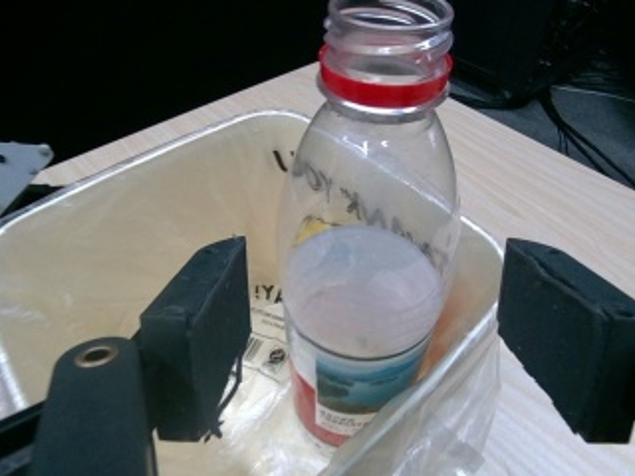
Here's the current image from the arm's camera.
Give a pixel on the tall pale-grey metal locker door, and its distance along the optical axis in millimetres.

No tall pale-grey metal locker door in view, so I can't say.

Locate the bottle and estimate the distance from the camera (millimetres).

(x=372, y=246), 127mm

